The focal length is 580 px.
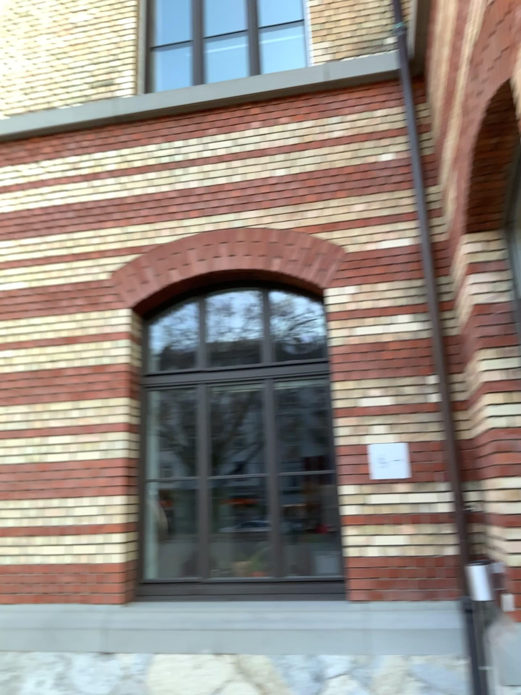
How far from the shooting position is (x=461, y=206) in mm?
3551

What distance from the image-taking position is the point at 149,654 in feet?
13.6

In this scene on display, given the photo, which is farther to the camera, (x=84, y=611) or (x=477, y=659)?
(x=84, y=611)

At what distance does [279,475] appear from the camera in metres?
4.68

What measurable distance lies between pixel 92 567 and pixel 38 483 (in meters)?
0.79

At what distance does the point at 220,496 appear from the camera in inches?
185

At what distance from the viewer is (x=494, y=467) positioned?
3.40 meters

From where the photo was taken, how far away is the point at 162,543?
4605 mm

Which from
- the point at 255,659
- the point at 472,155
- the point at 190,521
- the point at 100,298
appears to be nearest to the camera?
the point at 472,155

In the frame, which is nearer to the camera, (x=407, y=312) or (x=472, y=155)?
(x=472, y=155)

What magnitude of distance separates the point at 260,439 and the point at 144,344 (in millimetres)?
1269

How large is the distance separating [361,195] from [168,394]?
91.3 inches

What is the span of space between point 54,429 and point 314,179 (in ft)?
9.89

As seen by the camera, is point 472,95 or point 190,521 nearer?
point 472,95

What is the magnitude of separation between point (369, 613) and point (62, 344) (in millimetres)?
3169

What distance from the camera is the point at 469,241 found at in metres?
3.74

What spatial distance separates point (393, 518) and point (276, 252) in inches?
89.3

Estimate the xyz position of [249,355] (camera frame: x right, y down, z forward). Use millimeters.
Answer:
(-83, 134, 4988)

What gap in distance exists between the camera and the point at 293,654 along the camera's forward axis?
395cm

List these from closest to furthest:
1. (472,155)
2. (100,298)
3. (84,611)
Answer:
(472,155)
(84,611)
(100,298)

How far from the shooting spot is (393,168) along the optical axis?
4.77 m

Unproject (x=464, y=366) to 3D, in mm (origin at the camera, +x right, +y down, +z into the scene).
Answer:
(1338, 173, 3791)

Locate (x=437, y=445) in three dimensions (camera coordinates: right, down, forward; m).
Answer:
(1.28, 0.76, 4.17)
